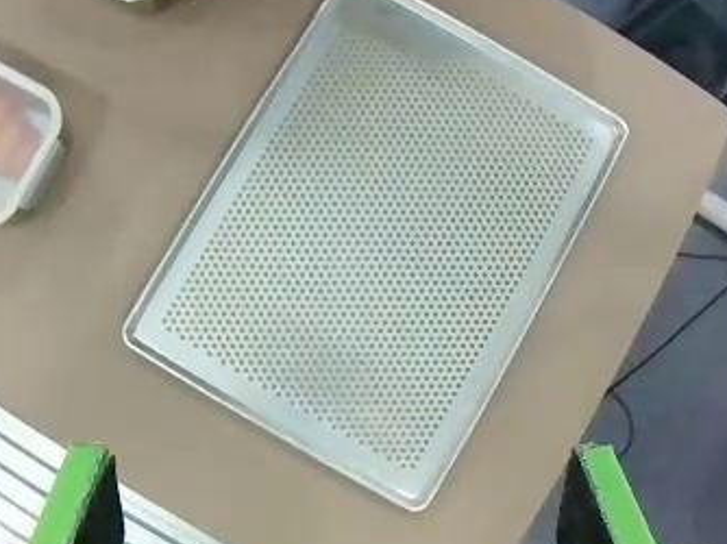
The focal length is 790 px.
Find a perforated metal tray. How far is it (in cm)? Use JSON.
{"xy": [358, 273], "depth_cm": 68.8}
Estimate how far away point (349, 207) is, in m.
0.69
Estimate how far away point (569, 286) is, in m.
0.69
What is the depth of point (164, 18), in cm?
71.1
